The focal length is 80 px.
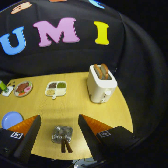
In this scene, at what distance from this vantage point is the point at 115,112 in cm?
40.1

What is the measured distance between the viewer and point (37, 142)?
219mm

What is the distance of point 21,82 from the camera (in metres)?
0.620

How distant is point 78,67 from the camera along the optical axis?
766 millimetres

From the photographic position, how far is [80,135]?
291mm

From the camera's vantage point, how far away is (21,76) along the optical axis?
2.211 ft

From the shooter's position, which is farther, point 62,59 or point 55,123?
point 62,59

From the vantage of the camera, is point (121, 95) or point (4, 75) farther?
point (4, 75)

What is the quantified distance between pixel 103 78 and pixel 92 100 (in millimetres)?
153

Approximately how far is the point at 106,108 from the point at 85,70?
1.689 ft

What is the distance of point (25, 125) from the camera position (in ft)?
0.237

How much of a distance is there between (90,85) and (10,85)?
881 mm

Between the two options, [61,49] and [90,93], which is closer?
[90,93]

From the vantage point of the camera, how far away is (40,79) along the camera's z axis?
648mm

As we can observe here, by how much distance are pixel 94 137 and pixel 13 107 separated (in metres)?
0.619

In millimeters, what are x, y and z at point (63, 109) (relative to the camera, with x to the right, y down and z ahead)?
(-116, 170, 410)

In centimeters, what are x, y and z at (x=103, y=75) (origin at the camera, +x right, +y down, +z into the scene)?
(10.6, -5.2, 40.4)
